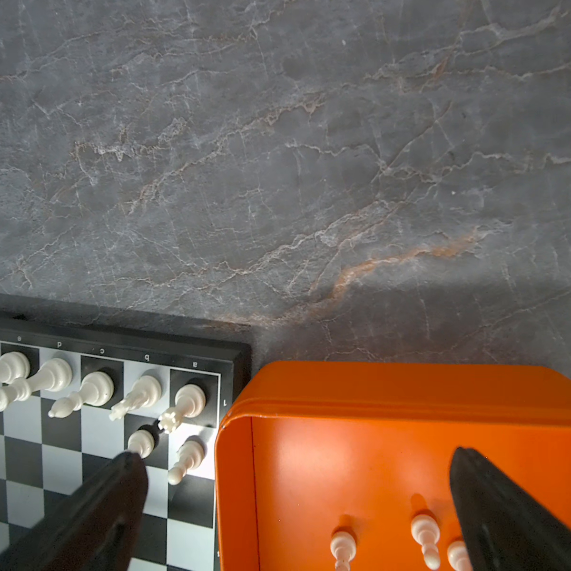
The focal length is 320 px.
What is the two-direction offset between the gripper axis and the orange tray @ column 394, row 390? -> Right 4.8 centimetres; down 2.4 centimetres.
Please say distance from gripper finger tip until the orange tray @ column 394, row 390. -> 7.5 centimetres.
